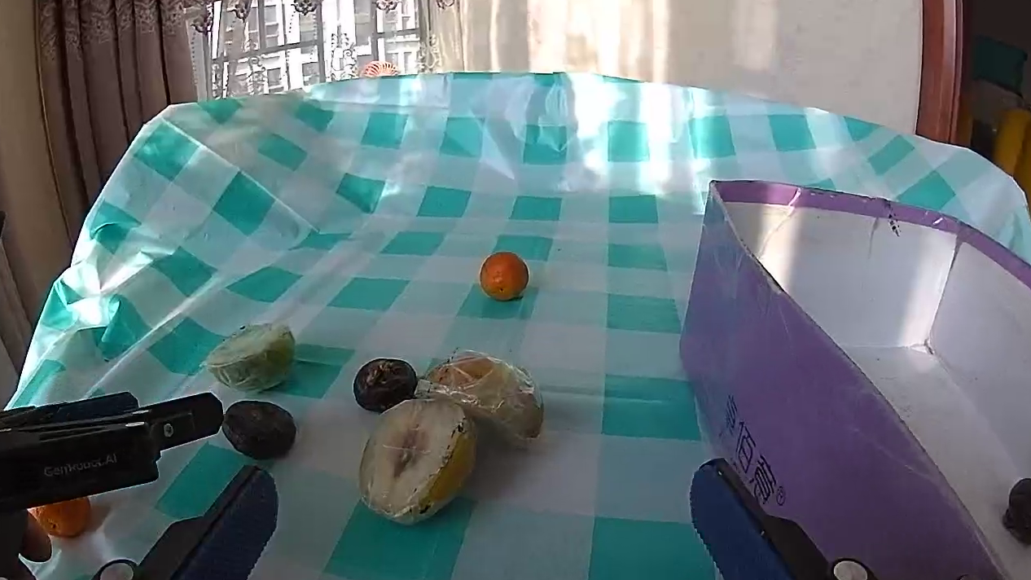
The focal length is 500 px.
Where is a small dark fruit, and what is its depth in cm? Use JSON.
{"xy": [385, 380], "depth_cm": 28.2}
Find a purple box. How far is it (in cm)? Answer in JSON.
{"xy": [879, 362], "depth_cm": 29.5}
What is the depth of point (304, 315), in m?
0.392
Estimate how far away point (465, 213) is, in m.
0.585
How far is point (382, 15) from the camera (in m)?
1.193
